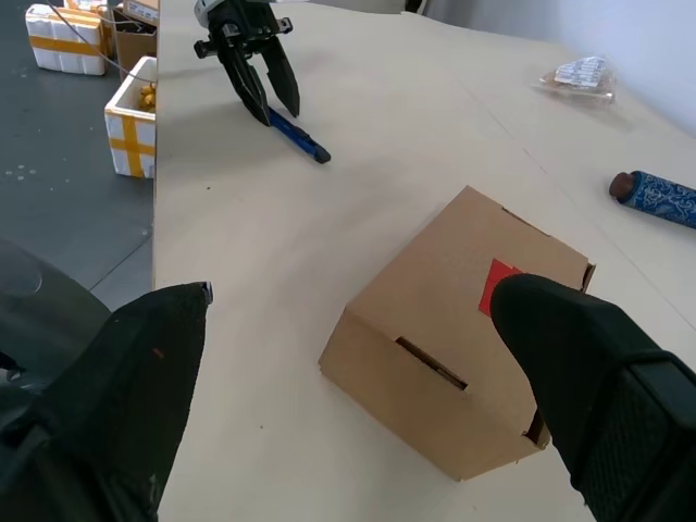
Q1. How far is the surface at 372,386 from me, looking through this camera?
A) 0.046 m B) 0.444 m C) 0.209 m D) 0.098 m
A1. C

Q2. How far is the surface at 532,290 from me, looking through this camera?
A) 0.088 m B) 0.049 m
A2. A

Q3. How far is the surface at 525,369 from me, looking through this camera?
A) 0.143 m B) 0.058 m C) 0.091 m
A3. C

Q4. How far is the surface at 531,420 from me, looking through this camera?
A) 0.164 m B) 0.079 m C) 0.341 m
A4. A

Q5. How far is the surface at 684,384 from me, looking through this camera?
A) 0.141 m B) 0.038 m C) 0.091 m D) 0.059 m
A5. D

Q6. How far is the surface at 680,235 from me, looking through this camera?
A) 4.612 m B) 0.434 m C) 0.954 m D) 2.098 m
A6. B

